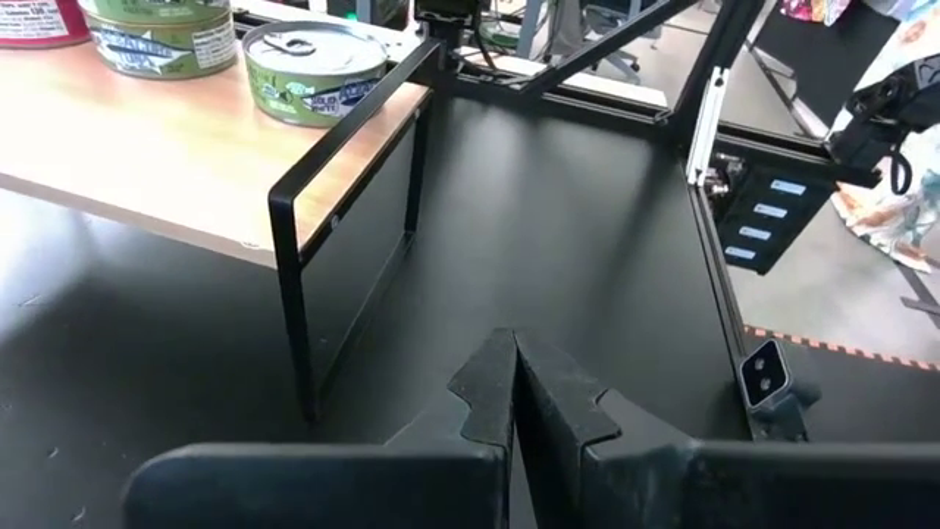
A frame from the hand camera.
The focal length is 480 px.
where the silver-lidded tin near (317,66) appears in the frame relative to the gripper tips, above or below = above
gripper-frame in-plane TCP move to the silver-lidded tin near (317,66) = left: 3.9 inches, up: 2.8 inches
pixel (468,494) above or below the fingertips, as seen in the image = below
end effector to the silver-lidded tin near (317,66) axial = 7.8 inches
